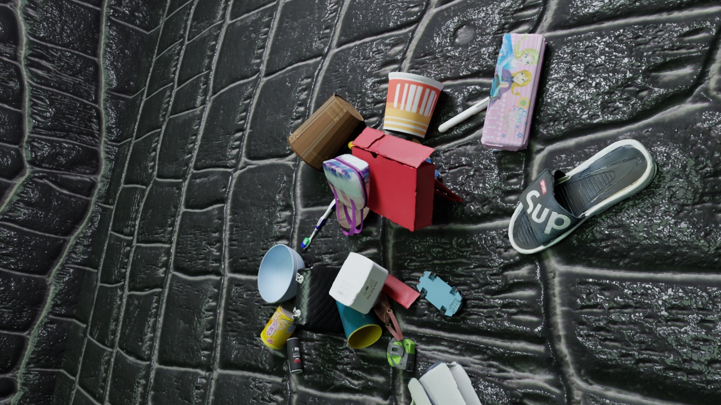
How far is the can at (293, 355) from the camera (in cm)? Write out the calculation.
Edge pixels: (292, 337), (296, 373)
Actual size ≈ 8.9 cm
Apparent size = √((296 − 292)² + (373 − 337)²) = 36 px
Focal length ≈ 520 px
Distance from the camera = focal length × actual size / apparent size = 520 × 8.9 / 36 = 128.6 cm
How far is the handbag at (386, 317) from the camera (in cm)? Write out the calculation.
Edge pixels: (381, 293), (400, 341)
Actual size ≈ 10.6 cm
Apparent size = √((400 − 381)² + (341 − 293)²) = 52 px
Distance from the camera = focal length × actual size / apparent size = 520 × 10.6 / 52 = 106.0 cm
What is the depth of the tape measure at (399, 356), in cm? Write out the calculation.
Edge pixels: (407, 338), (407, 371)
Actual size ≈ 6.6 cm
Apparent size = 371 − 338 = 33 px
Distance from the camera = focal length × actual size / apparent size = 520 × 6.6 / 33 = 104.0 cm
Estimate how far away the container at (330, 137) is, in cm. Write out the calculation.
Edge pixels: (301, 159), (353, 106)
Actual size ≈ 19.2 cm
Apparent size = √((353 − 301)² + (159 − 106)²) = 74 px
Distance from the camera = focal length × actual size / apparent size = 520 × 19.2 / 74 = 134.9 cm
